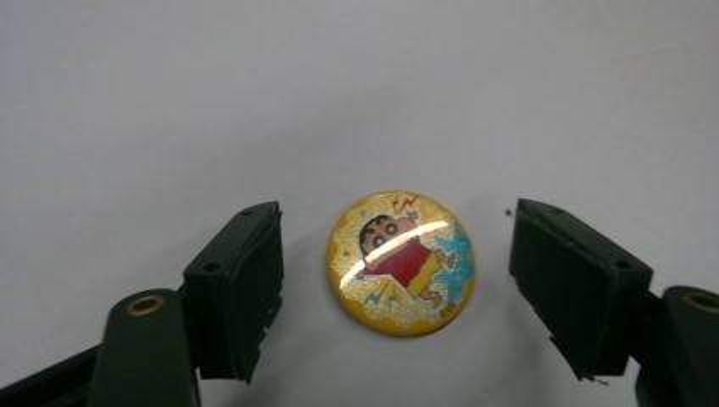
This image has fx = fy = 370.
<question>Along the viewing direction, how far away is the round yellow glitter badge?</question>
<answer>~10.5 cm.</answer>
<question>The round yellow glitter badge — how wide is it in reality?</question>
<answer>~4.2 cm.</answer>
